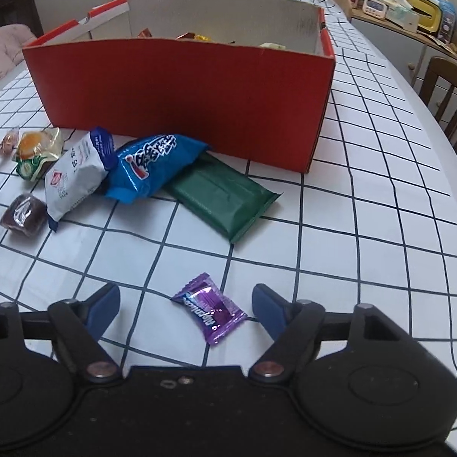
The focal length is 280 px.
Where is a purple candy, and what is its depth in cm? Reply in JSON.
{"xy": [210, 307], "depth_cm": 16.4}
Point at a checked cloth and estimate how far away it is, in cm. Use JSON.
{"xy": [363, 191], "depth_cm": 21.5}
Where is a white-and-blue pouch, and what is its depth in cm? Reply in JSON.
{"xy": [78, 175], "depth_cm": 19.7}
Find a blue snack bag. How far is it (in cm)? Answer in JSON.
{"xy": [154, 161], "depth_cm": 19.9}
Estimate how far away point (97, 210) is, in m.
0.221
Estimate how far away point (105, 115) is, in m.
0.255
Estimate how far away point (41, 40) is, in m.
0.225
